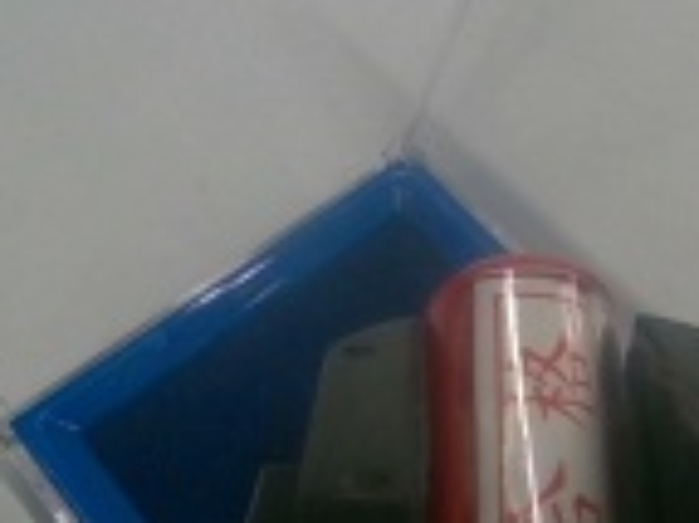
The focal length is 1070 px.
| the blue-lined box at <207, 408> minus point <466, 496> depth | 81 mm. |
| the red cylindrical seal at <525, 501> z distance from camera | 88 mm. |
| nearest to cam (point <637, 496>|point <80, 168>) | Point <637, 496>. |
| point <672, 46> depth value | 226 mm. |
| point <246, 134> depth from viewpoint | 218 mm. |
| point <119, 134> z distance from camera | 219 mm. |
